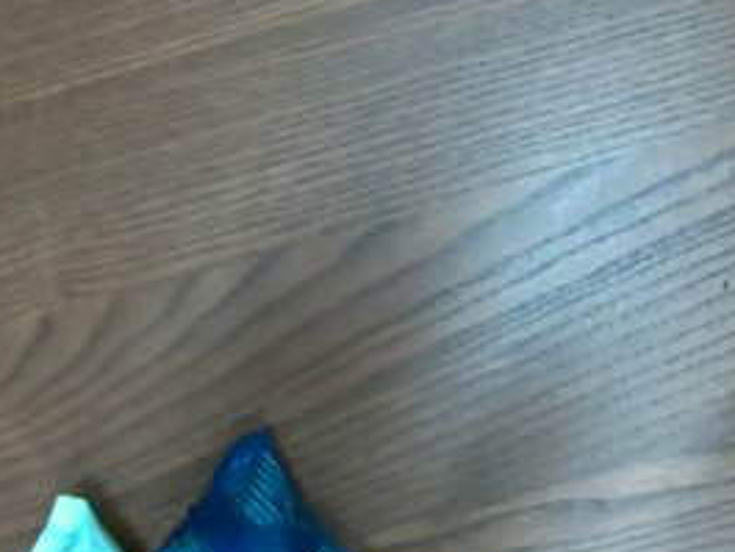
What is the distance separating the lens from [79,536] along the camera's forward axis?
0.34 metres

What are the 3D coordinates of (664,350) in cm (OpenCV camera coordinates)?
(11.8, 3.0, 35.4)

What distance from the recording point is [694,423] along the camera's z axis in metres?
0.35

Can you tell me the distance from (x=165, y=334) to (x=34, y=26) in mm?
143

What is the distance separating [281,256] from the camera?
373 mm

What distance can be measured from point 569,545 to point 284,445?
11.9 centimetres

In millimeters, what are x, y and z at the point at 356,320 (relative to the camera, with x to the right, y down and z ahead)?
(-4, 17, 368)

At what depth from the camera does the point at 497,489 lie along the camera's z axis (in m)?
0.36

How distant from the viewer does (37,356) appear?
0.38m

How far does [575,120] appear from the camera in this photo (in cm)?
36.1

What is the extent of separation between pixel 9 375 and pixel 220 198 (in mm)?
112

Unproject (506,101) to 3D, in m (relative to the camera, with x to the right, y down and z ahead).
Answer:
(0.057, -0.072, 0.364)

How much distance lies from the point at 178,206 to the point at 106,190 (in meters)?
0.03

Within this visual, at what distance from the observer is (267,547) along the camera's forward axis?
13.07 inches

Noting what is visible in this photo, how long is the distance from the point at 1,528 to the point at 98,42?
1.078 ft

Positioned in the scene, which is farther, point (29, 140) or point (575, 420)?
point (29, 140)

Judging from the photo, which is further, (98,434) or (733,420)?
(98,434)

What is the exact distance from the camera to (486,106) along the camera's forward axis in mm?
365

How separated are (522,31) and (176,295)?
0.18m

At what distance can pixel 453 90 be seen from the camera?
1.203 feet
